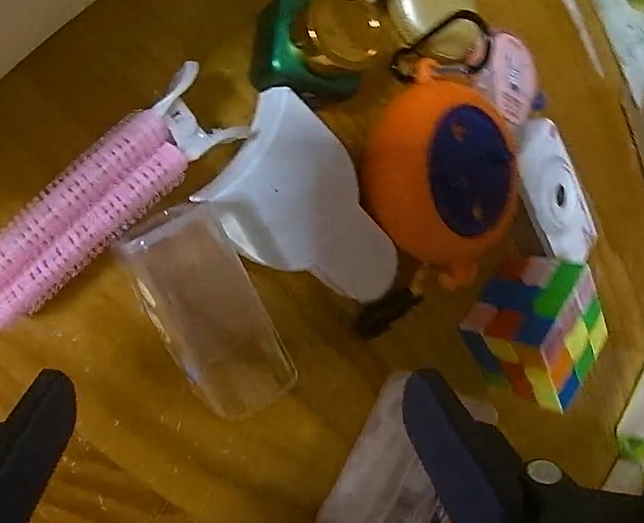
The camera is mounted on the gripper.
Say the depth of the spot at pixel (508, 221). Use cm. Just the number.
20.3

Tell me the distance between the camera and the spot at pixel (569, 322). Use cm. Just the number.
20.8

Estimate the camera's range to the spot at pixel (344, 186). Use cm. Just the number.
17.4

Do you think the spot at pixel (408, 62) or the spot at pixel (481, 25) is closer to the camera?
spot at pixel (481, 25)

Tell me how far it is between the spot at pixel (569, 322) and the spot at pixel (408, 62). Use cm. Just the number.
14.2

